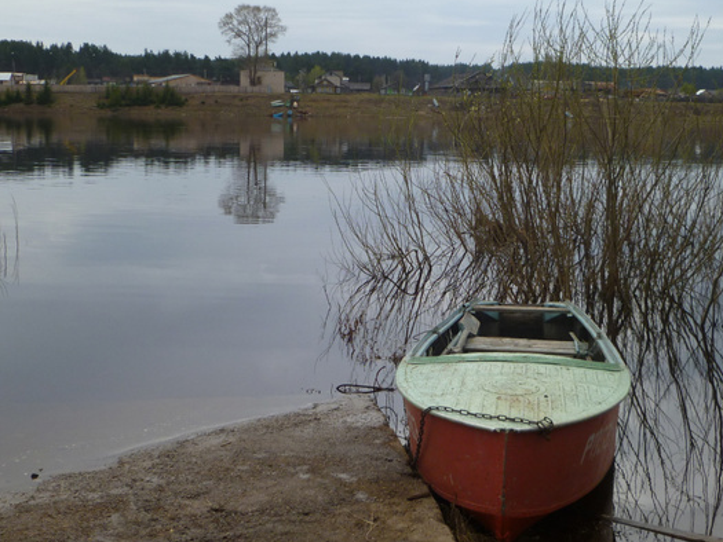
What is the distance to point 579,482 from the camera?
6.17 meters

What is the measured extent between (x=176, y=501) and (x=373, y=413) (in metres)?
2.81

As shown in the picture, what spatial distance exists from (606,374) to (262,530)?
308cm

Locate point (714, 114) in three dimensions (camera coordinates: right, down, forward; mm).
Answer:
(4602, -2042, 10582)

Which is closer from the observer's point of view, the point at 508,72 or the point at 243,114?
the point at 508,72

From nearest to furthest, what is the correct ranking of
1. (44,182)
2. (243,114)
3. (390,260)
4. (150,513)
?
(150,513) < (390,260) < (44,182) < (243,114)

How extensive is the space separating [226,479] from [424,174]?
2208 cm

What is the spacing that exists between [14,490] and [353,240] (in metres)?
13.0

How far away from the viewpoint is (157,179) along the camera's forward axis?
103 ft

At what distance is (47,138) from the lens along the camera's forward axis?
5133cm

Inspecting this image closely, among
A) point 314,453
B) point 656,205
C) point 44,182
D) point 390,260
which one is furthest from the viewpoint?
point 44,182

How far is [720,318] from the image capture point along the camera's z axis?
1390 centimetres

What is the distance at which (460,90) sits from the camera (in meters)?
13.0

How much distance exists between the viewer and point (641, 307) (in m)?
12.6

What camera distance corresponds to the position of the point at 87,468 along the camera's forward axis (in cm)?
724

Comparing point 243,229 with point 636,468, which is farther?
point 243,229

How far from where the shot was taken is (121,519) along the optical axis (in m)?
6.12

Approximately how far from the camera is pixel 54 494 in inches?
260

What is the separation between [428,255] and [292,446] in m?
9.16

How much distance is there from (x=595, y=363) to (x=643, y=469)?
57.7 inches

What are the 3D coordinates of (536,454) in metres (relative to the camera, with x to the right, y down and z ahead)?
(1.21, 1.26, 5.75)

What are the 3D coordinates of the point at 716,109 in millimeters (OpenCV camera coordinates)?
(4749, -2164, 10830)
